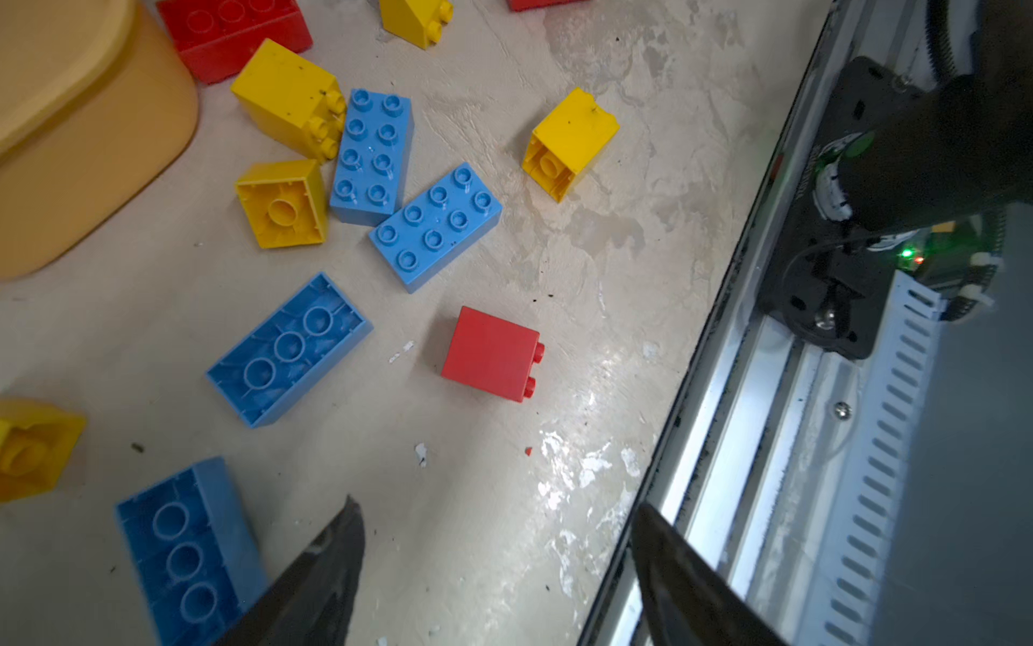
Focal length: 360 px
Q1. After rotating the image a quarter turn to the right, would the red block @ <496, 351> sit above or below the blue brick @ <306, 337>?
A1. Below

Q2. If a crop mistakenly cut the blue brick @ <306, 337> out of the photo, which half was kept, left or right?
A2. Right

